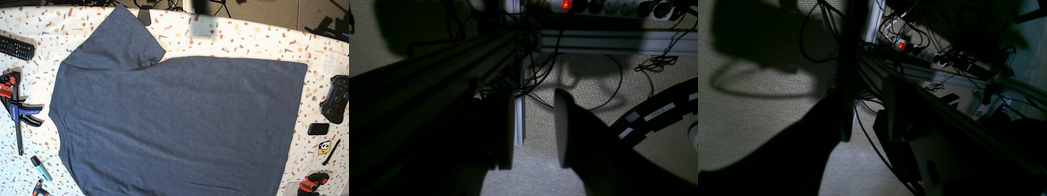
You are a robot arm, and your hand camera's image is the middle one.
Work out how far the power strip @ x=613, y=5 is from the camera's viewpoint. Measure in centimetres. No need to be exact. Its depth is about 49 centimetres.
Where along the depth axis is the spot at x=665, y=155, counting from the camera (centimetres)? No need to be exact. 69 centimetres or so.
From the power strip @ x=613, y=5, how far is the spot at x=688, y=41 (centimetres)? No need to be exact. Looks like 23 centimetres.
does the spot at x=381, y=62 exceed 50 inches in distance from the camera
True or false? false
